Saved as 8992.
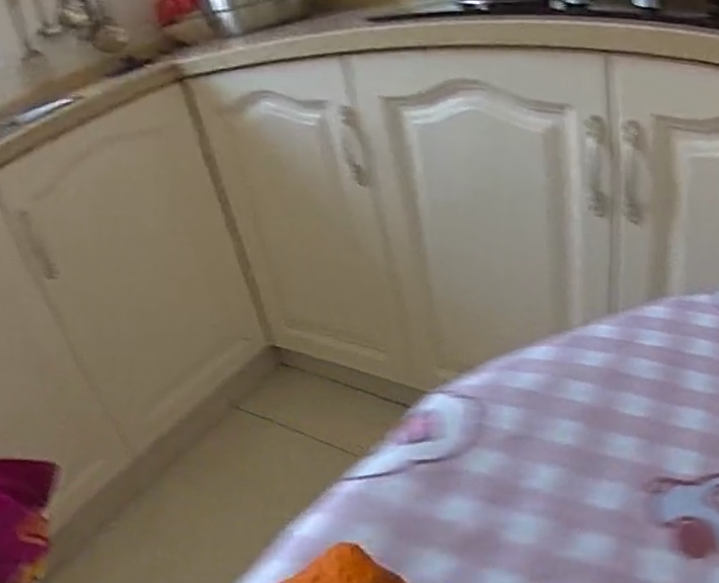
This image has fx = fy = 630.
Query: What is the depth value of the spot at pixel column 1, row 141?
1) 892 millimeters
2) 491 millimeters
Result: 1
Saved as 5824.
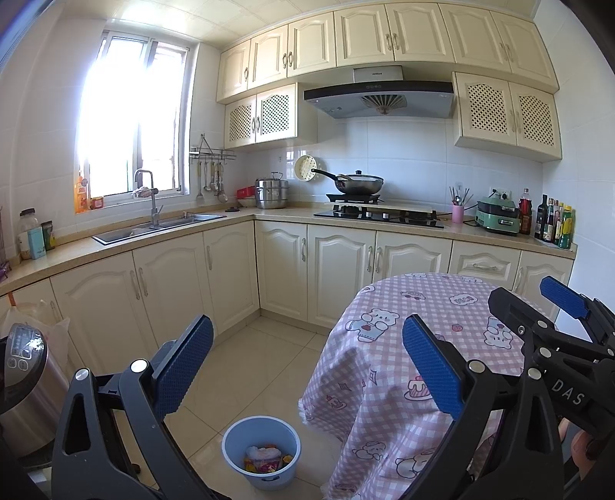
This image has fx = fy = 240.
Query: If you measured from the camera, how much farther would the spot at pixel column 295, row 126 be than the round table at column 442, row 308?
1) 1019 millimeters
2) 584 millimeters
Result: 1
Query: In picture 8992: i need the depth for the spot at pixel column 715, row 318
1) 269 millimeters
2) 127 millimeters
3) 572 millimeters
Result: 1
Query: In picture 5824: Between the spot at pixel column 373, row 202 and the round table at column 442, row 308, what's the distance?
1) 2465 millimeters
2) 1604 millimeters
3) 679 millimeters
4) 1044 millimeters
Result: 4
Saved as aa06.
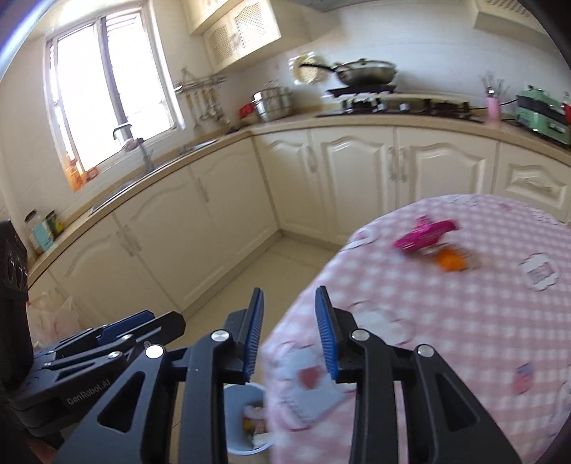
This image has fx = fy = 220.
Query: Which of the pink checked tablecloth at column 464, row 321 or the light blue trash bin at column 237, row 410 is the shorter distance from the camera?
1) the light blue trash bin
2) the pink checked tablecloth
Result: 2
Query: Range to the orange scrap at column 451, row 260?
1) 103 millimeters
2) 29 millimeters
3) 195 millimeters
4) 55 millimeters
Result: 3
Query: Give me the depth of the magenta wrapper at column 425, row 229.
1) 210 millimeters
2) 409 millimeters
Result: 1
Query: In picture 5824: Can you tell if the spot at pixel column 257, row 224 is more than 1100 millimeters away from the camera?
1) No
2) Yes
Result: 2
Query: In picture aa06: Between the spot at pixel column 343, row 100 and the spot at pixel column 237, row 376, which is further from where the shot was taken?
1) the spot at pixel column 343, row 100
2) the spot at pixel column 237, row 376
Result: 1
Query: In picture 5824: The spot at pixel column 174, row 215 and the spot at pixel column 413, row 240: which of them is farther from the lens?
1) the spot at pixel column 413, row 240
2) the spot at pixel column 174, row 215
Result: 2
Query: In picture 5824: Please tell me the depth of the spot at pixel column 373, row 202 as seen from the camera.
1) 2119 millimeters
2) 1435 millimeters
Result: 2
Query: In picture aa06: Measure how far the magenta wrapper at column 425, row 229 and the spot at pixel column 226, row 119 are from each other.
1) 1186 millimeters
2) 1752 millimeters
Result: 2
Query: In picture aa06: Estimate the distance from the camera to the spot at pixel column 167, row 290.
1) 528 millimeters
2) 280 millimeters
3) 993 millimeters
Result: 3
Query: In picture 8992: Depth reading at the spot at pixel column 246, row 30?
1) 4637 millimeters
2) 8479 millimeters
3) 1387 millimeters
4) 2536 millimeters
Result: 3
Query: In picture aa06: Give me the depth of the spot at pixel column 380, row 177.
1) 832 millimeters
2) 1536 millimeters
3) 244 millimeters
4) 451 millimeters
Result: 1
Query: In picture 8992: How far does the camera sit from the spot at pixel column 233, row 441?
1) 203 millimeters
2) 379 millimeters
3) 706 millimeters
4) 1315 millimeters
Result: 4
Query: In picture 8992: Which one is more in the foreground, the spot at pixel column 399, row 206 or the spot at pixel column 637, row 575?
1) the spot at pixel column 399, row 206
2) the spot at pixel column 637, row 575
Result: 2
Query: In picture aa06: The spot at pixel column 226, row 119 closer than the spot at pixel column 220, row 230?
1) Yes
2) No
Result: 2
